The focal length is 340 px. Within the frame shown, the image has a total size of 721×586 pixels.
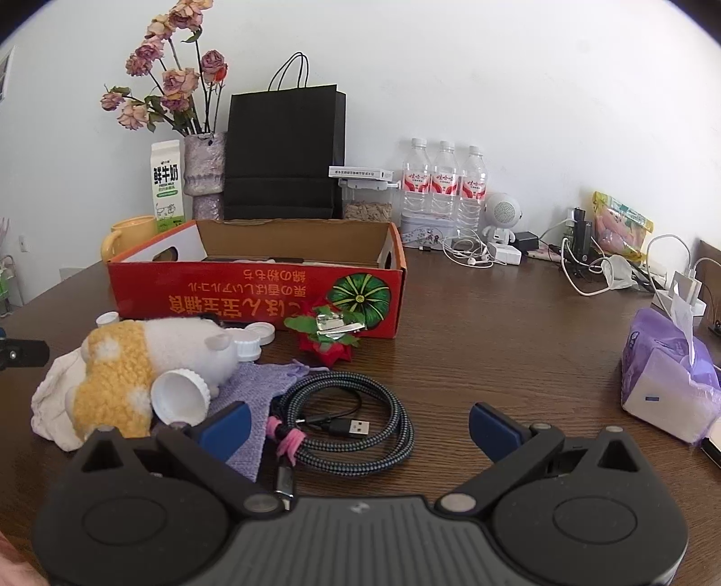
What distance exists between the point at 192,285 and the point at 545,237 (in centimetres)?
74.8

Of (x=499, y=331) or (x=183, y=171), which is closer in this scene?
(x=499, y=331)

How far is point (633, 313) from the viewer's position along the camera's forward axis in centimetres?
43.7

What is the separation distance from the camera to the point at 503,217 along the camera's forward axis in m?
0.652

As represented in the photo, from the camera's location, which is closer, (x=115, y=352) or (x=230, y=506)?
(x=230, y=506)

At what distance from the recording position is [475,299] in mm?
430

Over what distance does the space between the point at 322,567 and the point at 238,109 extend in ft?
2.561

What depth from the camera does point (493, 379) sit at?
0.273 metres

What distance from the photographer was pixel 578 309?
1.409 feet

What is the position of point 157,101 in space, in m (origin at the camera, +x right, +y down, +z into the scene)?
(-0.483, -0.532, 0.550)

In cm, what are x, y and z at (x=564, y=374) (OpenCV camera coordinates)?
(19.7, 4.7, 28.2)

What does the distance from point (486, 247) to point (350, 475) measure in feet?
1.783

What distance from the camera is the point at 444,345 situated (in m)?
0.320

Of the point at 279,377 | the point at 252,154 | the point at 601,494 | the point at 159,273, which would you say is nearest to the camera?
the point at 601,494

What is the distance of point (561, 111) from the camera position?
561mm

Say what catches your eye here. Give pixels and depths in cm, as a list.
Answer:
- purple cloth (257,388): 21.9 cm

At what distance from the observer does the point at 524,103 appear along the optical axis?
0.574 m

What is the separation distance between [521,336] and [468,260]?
0.258 metres
